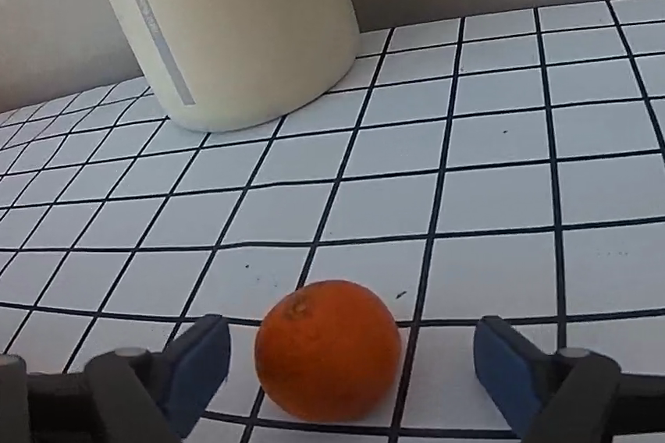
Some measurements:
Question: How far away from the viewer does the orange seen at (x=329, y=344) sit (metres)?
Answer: Around 0.150 m

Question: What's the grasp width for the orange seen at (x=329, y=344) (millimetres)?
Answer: Around 41 mm

